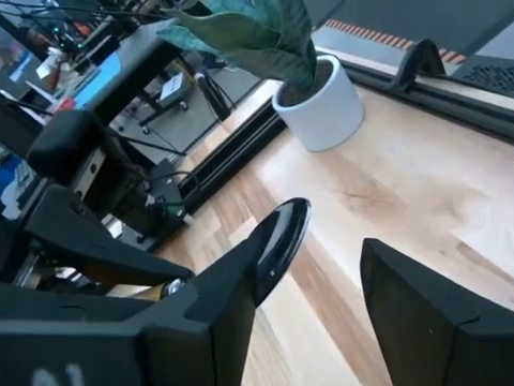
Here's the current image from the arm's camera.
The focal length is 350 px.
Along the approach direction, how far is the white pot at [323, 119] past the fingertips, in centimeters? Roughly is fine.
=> roughly 32cm
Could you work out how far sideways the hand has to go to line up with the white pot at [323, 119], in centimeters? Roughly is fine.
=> 4cm to the right
